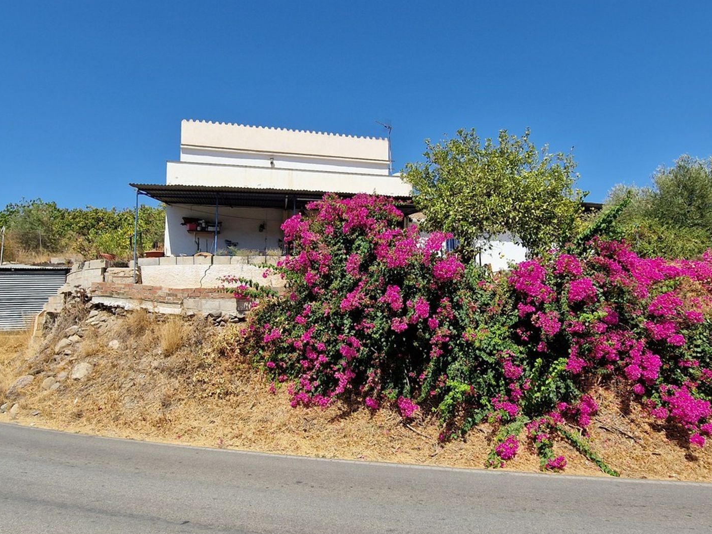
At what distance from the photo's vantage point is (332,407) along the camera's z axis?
8.32 metres

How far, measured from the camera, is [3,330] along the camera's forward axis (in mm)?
16114

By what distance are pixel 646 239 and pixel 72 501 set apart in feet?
50.1

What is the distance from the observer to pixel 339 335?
8.29 meters

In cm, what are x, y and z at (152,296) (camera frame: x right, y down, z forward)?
(-503, 74, 1101)

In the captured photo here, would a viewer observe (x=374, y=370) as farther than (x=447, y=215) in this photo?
No

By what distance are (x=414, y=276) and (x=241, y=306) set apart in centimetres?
452

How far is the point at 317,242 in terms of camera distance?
9017 mm

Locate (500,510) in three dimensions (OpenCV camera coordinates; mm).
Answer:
(1533, 2604, 4966)

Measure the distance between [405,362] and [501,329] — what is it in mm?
1781

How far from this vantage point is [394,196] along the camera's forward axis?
20.9 meters

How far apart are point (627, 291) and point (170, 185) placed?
15.3 meters

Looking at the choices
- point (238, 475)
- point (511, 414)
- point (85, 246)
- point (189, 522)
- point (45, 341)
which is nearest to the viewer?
point (189, 522)

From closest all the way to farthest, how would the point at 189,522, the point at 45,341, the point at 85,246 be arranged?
the point at 189,522 → the point at 45,341 → the point at 85,246

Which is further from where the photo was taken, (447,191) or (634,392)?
(447,191)

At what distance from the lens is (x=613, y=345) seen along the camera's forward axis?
25.0 feet

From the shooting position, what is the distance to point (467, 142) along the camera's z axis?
50.0ft

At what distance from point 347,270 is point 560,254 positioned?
3751 millimetres

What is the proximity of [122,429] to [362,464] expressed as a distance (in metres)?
4.73

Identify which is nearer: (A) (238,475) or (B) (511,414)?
(A) (238,475)

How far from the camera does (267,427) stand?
313 inches

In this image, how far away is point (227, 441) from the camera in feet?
25.0

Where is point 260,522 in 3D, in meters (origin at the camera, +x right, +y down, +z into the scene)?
(-0.93, 2.46, 4.34)
